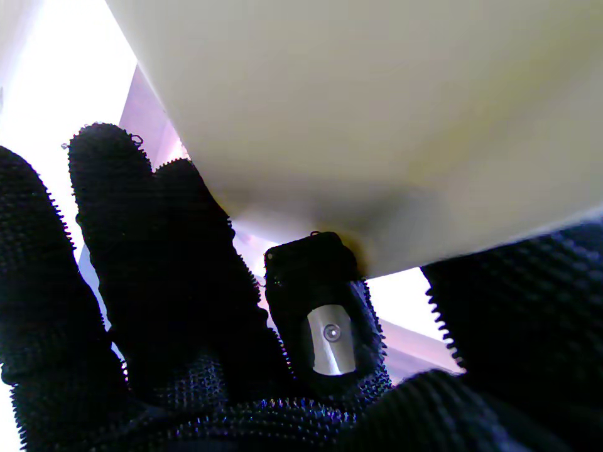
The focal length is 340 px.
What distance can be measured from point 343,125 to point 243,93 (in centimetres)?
2.2

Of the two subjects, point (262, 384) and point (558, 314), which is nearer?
point (558, 314)

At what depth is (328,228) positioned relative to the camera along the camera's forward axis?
9.4cm

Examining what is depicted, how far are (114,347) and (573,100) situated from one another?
10.3 cm

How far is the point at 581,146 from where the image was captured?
0.168 ft

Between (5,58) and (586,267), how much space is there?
0.889 ft

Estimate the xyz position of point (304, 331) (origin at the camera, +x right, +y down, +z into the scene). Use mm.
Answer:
(1, 26, 84)

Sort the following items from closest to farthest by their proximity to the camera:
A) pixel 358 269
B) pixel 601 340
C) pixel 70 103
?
1. pixel 601 340
2. pixel 358 269
3. pixel 70 103

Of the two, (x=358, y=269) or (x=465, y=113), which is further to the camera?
(x=358, y=269)

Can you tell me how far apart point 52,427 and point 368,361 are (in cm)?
7.3

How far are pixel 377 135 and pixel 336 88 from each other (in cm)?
1.2

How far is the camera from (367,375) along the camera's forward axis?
86 mm

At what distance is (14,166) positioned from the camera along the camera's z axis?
73mm

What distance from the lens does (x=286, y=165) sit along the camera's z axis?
0.271 ft

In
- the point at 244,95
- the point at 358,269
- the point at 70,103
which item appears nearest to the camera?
the point at 244,95

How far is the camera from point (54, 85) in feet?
0.811

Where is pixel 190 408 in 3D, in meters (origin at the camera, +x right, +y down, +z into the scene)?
(-0.027, 0.044, 0.081)

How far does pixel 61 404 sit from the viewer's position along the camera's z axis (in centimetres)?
7.2

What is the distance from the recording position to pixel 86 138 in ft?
0.267

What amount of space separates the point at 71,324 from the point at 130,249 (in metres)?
0.022

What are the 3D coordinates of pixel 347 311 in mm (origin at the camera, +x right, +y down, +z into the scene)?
(11, 21, 85)

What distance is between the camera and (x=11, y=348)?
0.071 meters

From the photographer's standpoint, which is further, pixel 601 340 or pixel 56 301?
pixel 56 301
